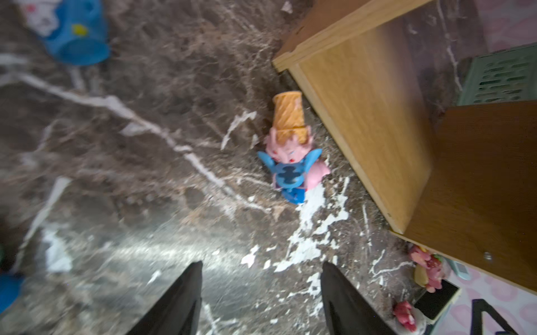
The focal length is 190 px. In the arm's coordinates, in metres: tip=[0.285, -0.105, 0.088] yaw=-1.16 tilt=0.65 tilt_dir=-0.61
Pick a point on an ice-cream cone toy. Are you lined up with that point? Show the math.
Ice-cream cone toy: pixel (289, 158)
Where the gripper would land if lowered vertically: (213, 219)
Error right in the image ≈ 0.053 m
Error up in the image ≈ 0.048 m
Image right, in the arm's axes = (cos(yaw), sin(yaw)) = (cos(-1.16), sin(-1.16)) = (0.399, -0.917)
Image up, in the arm's axes = (-sin(yaw), cos(yaw)) = (0.917, 0.399)
Move = error right * image right + error up * image up = 0.053 * (0.399, -0.917) + 0.048 * (0.917, 0.399) = (0.065, -0.029) m
Target = tip + move = (0.285, -0.105) + (0.065, -0.029) = (0.350, -0.134) m
Distance to move = sqrt(0.065^2 + (-0.029)^2) = 0.071 m
Lined up (within 0.02 m)? 0.071 >= 0.02, so no
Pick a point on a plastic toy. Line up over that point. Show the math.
Plastic toy: pixel (68, 23)
Where the gripper would land if lowered vertically: (213, 219)
Error right in the image ≈ -0.071 m
Error up in the image ≈ 0.110 m
Image right, in the arm's axes = (cos(yaw), sin(yaw)) = (cos(-1.16), sin(-1.16)) = (0.399, -0.917)
Image up, in the arm's axes = (-sin(yaw), cos(yaw)) = (0.917, 0.399)
Move = error right * image right + error up * image up = -0.071 * (0.399, -0.917) + 0.110 * (0.917, 0.399) = (0.073, 0.109) m
Target = tip + move = (0.285, -0.105) + (0.073, 0.109) = (0.358, 0.004) m
Distance to move = sqrt(0.073^2 + 0.109^2) = 0.131 m
Lined up already (within 0.02 m)? 0.131 >= 0.02, so no
